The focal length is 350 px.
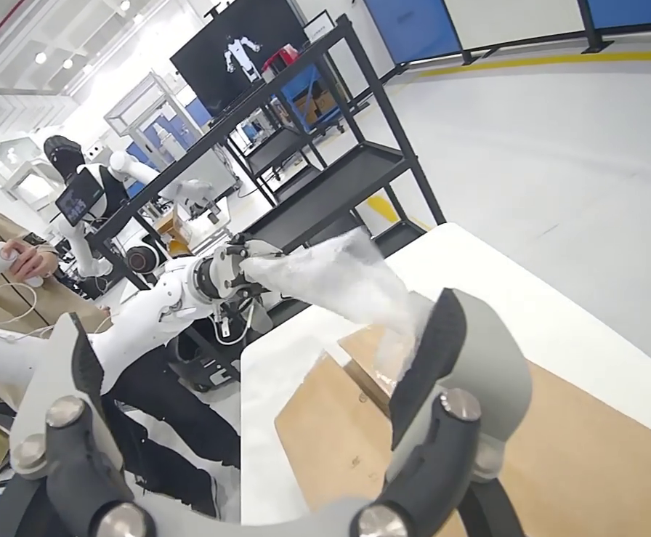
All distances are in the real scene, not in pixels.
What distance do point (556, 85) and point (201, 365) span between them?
266.5 cm

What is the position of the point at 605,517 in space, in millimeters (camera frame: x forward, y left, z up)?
(207, -163, -144)

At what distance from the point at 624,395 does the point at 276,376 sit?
0.542 m

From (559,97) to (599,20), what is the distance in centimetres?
56.8

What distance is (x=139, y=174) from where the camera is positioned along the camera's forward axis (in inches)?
56.02

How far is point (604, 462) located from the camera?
234mm

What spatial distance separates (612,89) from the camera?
6.338ft

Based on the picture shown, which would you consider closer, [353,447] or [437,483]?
[437,483]

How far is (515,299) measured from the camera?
58.1 cm

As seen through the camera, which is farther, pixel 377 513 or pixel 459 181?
pixel 459 181

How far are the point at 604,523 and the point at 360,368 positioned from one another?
216 mm

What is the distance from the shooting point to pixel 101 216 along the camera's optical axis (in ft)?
4.518

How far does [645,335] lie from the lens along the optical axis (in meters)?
1.010

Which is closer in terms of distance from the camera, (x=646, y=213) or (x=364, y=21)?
(x=646, y=213)

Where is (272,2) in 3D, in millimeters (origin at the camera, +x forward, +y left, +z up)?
(2866, 437, 2233)

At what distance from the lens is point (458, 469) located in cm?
6.7

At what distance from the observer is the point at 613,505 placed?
211 millimetres

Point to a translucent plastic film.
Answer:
(338,278)
